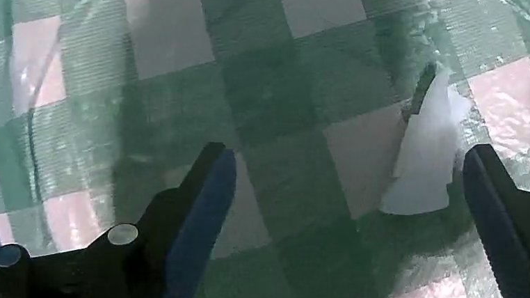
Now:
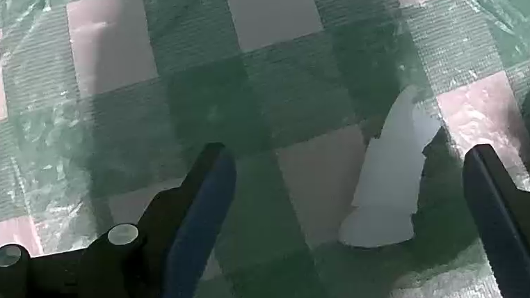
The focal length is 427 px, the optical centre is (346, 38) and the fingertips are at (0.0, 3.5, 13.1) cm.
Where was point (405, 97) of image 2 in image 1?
[441, 79]
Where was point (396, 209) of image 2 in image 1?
[433, 180]
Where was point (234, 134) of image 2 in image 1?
[285, 111]
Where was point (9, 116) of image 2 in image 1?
[68, 97]
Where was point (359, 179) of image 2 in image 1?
[400, 153]
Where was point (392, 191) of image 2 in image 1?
[429, 164]
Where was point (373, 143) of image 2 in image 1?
[412, 120]
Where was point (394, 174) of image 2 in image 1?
[431, 148]
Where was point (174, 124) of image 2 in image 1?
[230, 102]
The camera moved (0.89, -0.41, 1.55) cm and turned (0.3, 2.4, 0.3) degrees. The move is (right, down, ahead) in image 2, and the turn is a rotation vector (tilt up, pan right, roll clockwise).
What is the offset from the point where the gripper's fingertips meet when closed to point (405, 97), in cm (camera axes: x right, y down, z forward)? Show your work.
Same point in image 1: (441, 79)
Lens distortion: small
With the camera's turn undone = (441, 79) rotated by (-0.3, -2.4, -0.3) degrees = (423, 80)
Shift in x = 423 - 405 = 18 px
Pixels from centre = 423 - 346 = 77 px
Depth = (focal length × move right - pixels from centre × move ahead) / shift = (427 × 0.89 - 77 × 1.55) / 18 = (380.03 - 119.35) / 18 = 260.68 / 18 = 14.5 cm
Right of the camera = (x - centre x) × depth / focal length = (405 - 346) × 14.5 / 427 = 2.0 cm
Down from the camera = (y - centre y) × depth / focal length = (97 - 38) × 14.5 / 427 = 2.0 cm
Offset = (right, down, depth) - fingertips = (2.0, 2.0, 14.5) - (0.0, 3.5, 13.1) = (2.0, -1.5, 1.4) cm
Between the fingers? no
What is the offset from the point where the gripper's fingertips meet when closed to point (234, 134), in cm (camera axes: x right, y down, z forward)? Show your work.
Same point in image 1: (285, 111)
Lens distortion: too large to triangulate
Depth by eye ≈ 13.6 cm
Right of the camera ≈ -3.7 cm
Down from the camera ≈ 3.2 cm
Offset = (right, down, depth) - fingertips = (-3.7, 3.2, 13.6) - (0.0, 3.5, 13.1) = (-3.7, -0.3, 0.5) cm
Between the fingers? maybe
